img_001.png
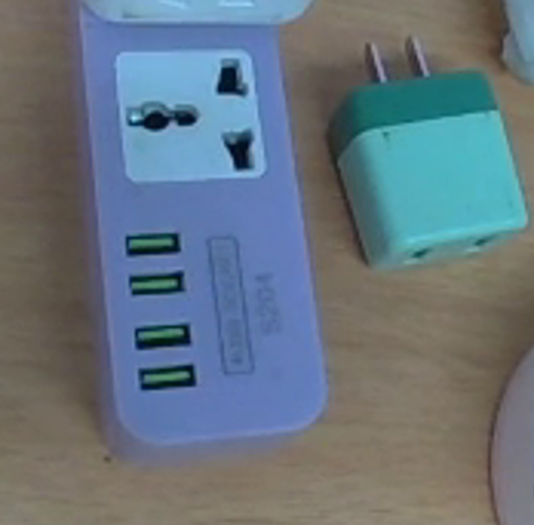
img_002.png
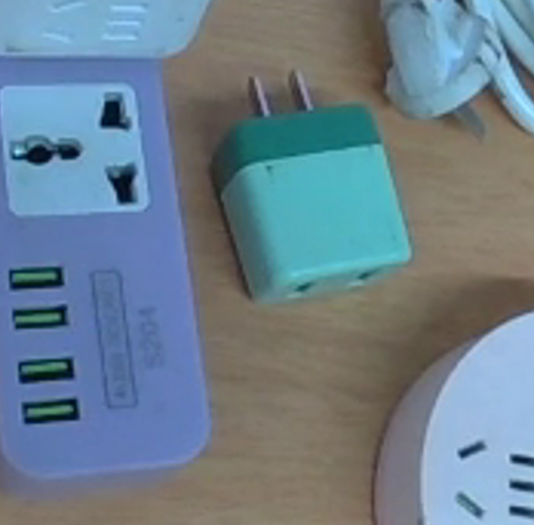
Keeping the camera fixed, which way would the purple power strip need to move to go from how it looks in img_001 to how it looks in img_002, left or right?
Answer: Left.
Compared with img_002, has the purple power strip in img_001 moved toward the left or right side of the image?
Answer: Right.
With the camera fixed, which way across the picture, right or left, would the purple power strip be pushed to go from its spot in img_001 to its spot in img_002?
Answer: Left.
